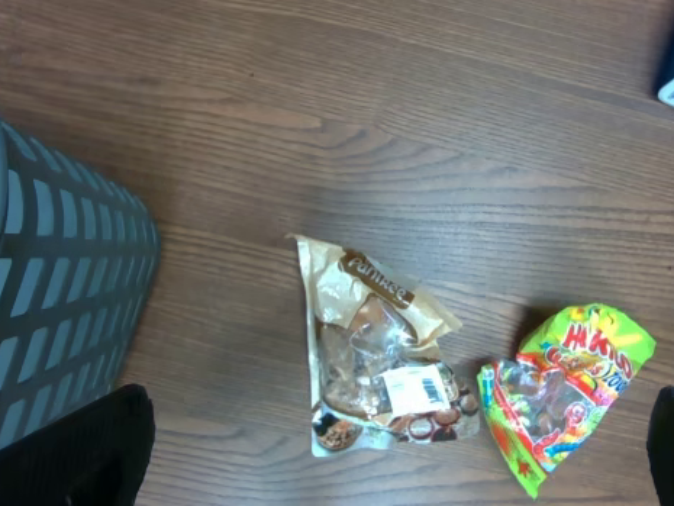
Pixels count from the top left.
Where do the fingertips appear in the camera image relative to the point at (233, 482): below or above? In the camera image, the fingertips are above the point at (233, 482).
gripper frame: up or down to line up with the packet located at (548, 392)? To aim directly at the packet located at (548, 392), the end effector must shift, in its own frame, down.
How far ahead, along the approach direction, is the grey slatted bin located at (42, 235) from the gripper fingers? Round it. Looking down the gripper's axis, the fingertips are behind the grey slatted bin by 5 inches.
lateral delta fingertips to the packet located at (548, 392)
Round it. The off-center distance of the packet located at (548, 392) from the gripper centerline is 5 inches right.
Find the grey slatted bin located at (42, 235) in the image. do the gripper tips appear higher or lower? The gripper tips are lower in the image.
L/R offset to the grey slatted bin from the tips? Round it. To line the gripper up with the grey slatted bin, it needs to move 6 inches left.
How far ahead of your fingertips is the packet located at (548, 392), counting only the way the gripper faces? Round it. In the pointing direction, the distance still to close between the jaws and the packet located at (548, 392) is 9 inches.
